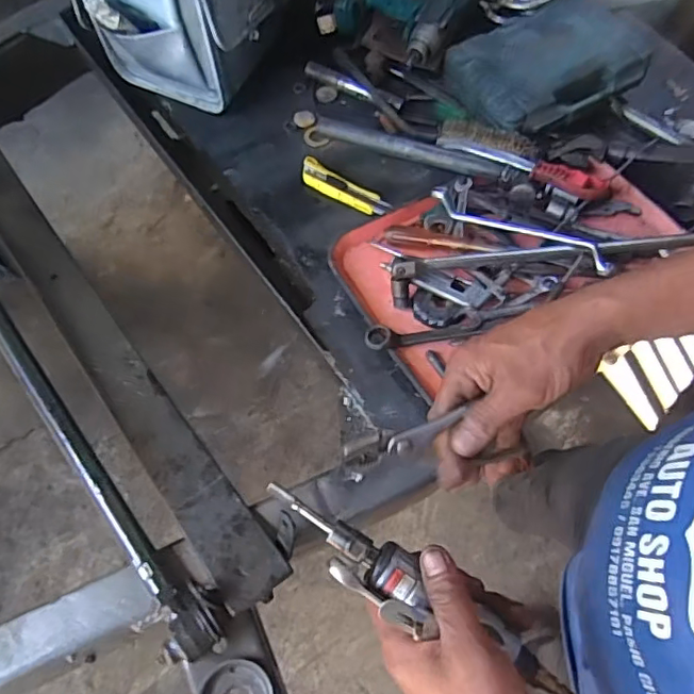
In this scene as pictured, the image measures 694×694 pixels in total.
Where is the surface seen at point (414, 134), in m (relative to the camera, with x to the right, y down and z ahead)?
(0.096, -0.303, 0.854)

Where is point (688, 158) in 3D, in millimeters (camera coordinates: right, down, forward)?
(441, -244, 774)

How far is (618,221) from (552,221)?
9.2cm

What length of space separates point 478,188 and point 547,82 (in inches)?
6.53

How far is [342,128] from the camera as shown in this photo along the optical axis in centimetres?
80.2

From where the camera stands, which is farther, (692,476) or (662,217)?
(662,217)

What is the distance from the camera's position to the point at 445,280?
71.6 centimetres

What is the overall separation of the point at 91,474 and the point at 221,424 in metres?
0.74

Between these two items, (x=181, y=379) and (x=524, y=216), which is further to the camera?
(x=181, y=379)

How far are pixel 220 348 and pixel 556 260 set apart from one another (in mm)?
897

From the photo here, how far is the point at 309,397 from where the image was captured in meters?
1.38

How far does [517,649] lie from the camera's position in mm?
367

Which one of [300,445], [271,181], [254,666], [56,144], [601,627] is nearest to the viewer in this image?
[601,627]

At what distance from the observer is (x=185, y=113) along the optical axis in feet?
2.90

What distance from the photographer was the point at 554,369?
384mm

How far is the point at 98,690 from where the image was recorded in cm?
118.5

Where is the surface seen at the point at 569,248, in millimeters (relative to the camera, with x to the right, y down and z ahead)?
(263, -116, 707)

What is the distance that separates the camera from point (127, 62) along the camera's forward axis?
34.19 inches

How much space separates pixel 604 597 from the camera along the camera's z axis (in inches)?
13.88

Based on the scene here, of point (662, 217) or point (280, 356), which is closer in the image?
point (662, 217)

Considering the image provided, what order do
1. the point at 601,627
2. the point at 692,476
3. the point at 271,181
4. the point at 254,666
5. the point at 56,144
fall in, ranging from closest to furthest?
the point at 692,476 < the point at 601,627 < the point at 254,666 < the point at 271,181 < the point at 56,144

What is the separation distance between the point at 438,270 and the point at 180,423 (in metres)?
0.35

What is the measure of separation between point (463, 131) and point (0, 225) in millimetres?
656
